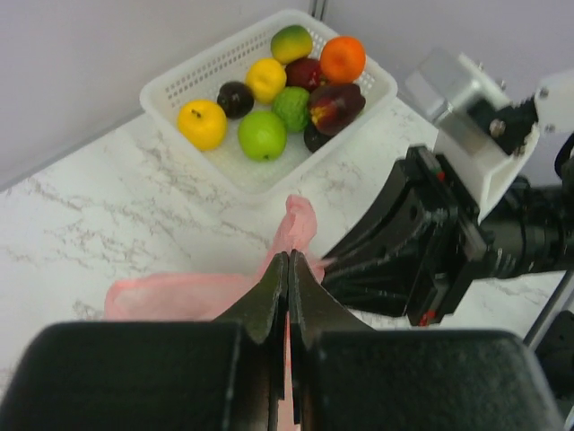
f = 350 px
If you measured from the camera, would the surface at <270, 206> or the surface at <331, 16> be closer?
the surface at <270, 206>
How much distance lies between the surface at <270, 206> and the surface at <331, 16>, point to point, in cm?
50.2 cm
What's the distance from my viewpoint to the surface at <247, 101>, in cm?
59.7 cm
What's the spatial distance between the surface at <359, 171> and the surface at <352, 191>, in cm?
4.4 cm
camera to the surface at <58, 156> distance pls
(in cm)
56.7 cm
